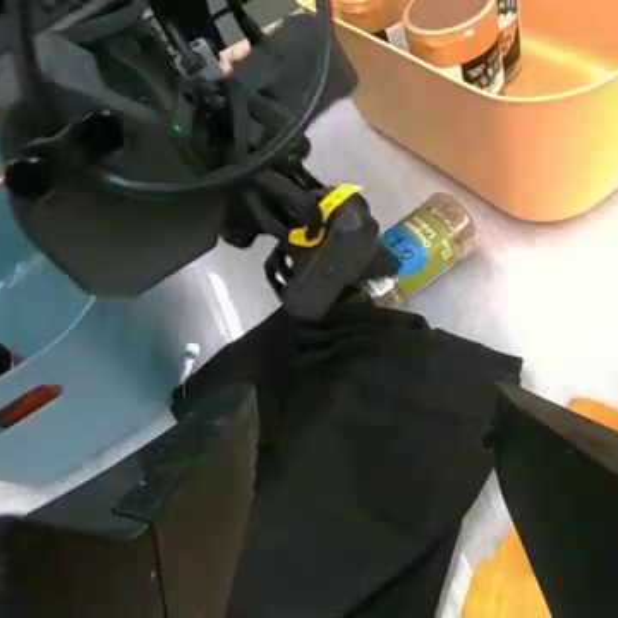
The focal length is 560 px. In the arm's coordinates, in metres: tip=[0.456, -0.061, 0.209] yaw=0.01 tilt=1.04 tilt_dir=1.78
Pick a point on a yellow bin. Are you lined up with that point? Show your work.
Yellow bin: pixel (543, 146)
Spot straight below the gripper: (479, 576)
Error right in the image ≈ 0.071 m
Error up in the image ≈ 0.198 m
Image right, in the arm's axes = (cos(yaw), sin(yaw)) = (cos(0.01), sin(0.01)) = (1.000, 0.010)
Image up, in the arm's axes = (-sin(yaw), cos(yaw)) = (-0.010, 1.000)
Move = error right × image right + error up × image up = 0.071 × (1.000, 0.010) + 0.198 × (-0.010, 1.000) = (0.069, 0.199) m
Target = tip + move = (0.456, -0.061) + (0.069, 0.199) = (0.525, 0.138) m
Distance to move = √(0.069² + 0.199²) = 0.211 m
Lined up (within 0.02 m)? 0.211 ≥ 0.02, so no
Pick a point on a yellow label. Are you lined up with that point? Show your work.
Yellow label: pixel (337, 198)
Spot straight below the gripper: (479, 576)
Error right in the image ≈ -0.027 m
Error up in the image ≈ 0.132 m
Image right, in the arm's axes = (cos(yaw), sin(yaw)) = (cos(0.01), sin(0.01)) = (1.000, 0.010)
Image up, in the arm's axes = (-sin(yaw), cos(yaw)) = (-0.010, 1.000)
Move = error right × image right + error up × image up = -0.027 × (1.000, 0.010) + 0.132 × (-0.010, 1.000) = (-0.028, 0.132) m
Target = tip + move = (0.456, -0.061) + (-0.028, 0.132) = (0.428, 0.071) m
Distance to move = √((-0.028)² + 0.132²) = 0.135 m
Lined up (within 0.02 m)? 0.135 ≥ 0.02, so no
